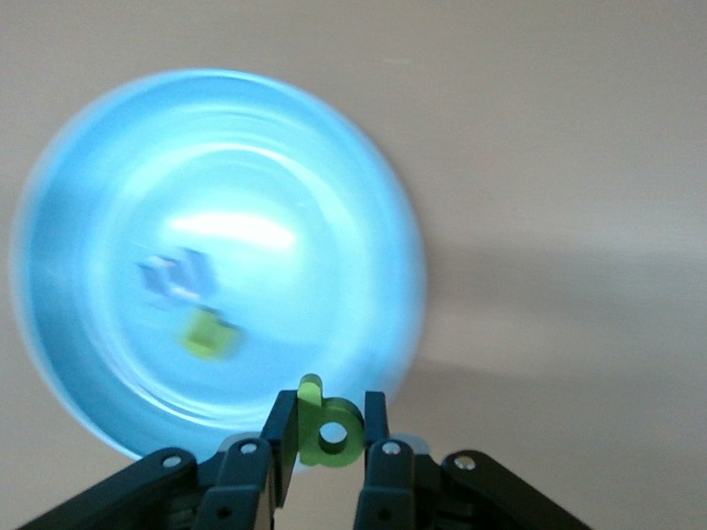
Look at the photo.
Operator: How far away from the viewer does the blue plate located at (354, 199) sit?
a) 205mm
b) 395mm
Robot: a
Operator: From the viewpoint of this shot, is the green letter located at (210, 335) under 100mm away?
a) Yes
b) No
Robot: b
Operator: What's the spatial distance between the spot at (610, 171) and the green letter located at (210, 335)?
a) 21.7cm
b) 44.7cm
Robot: a
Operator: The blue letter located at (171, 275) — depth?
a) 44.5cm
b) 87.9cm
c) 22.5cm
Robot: c
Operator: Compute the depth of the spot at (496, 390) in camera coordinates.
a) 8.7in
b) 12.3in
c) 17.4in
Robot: a
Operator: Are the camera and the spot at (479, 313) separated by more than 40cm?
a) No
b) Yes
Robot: a
